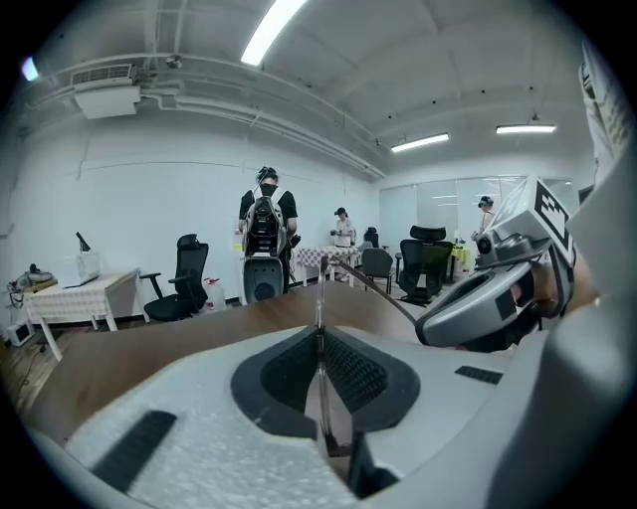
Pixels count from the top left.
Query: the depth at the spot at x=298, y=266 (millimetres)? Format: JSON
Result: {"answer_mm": 2765}
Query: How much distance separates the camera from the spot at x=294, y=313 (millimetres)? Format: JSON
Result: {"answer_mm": 518}
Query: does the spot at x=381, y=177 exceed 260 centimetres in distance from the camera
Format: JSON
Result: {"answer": true}
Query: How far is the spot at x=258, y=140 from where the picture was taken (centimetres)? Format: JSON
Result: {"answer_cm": 210.2}
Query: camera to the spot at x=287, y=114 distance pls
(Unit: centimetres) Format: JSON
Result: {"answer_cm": 215.6}
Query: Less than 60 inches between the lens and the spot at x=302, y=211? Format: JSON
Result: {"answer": false}
